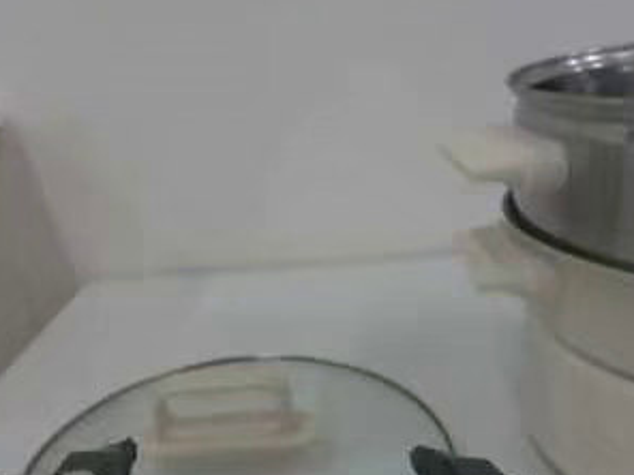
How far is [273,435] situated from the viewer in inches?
16.24

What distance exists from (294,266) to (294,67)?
8.15 inches

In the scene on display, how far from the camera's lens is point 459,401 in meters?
0.507

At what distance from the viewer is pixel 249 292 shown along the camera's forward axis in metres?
0.718

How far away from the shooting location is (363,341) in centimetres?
60.2

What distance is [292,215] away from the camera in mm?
770

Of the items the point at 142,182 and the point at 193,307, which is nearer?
the point at 193,307

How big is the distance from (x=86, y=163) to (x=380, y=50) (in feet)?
1.104

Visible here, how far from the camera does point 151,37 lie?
0.730 m

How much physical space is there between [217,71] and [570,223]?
48.1cm

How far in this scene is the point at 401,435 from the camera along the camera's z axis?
475mm

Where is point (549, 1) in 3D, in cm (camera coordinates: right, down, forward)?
(21.5, -22.0, 69.6)

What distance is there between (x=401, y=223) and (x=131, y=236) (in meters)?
0.301

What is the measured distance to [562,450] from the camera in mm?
395

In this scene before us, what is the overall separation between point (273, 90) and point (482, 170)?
1.411ft

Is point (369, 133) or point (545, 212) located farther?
point (369, 133)

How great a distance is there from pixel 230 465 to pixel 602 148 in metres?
0.299

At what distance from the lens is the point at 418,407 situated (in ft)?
1.650

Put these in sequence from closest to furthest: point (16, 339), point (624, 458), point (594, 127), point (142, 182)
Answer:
point (594, 127)
point (624, 458)
point (142, 182)
point (16, 339)

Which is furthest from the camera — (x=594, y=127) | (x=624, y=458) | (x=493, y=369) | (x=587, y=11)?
(x=587, y=11)

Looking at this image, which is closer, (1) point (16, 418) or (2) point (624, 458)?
(2) point (624, 458)

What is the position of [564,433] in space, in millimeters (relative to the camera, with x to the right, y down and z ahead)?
(133, 107, 390)

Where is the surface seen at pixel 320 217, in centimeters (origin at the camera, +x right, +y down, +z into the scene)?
(0.1, -2.1, 76.9)
